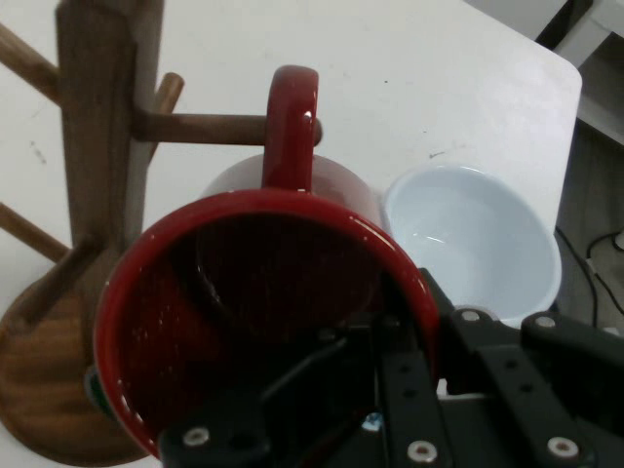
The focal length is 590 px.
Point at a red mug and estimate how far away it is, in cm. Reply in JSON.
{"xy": [244, 272], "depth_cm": 22.6}
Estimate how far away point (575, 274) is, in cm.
139.0
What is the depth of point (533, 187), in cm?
63.9
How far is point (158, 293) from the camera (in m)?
0.19
